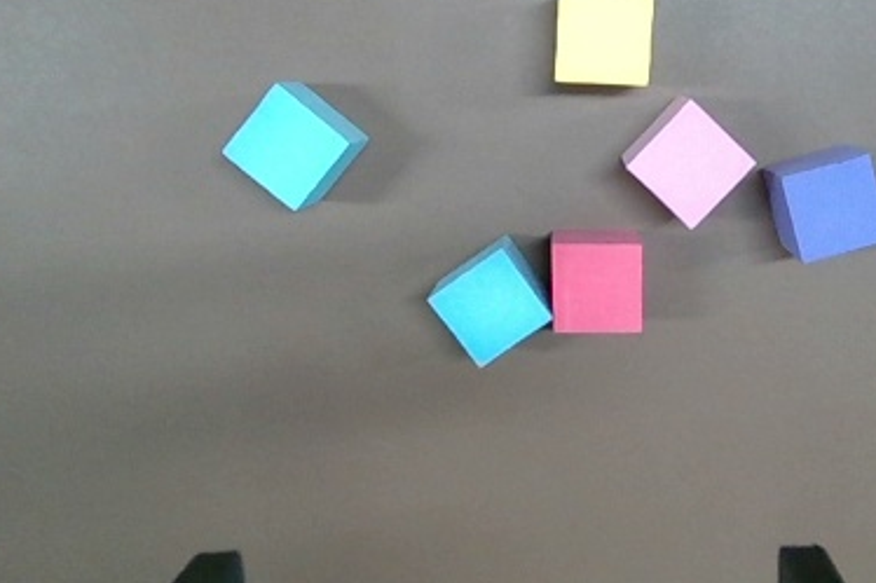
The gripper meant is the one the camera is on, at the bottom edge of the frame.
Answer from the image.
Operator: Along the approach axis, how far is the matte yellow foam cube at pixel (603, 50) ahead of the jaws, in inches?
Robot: 16.6 inches
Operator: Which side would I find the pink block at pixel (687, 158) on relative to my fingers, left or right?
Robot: right
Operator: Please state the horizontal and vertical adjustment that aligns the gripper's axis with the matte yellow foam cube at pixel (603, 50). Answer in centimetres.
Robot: right 3.3 centimetres, then up 12.5 centimetres
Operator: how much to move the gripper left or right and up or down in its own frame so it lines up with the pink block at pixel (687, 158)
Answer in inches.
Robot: right 3.4 inches, then up 2.3 inches
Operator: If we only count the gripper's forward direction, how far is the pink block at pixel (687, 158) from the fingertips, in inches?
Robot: 16.6 inches
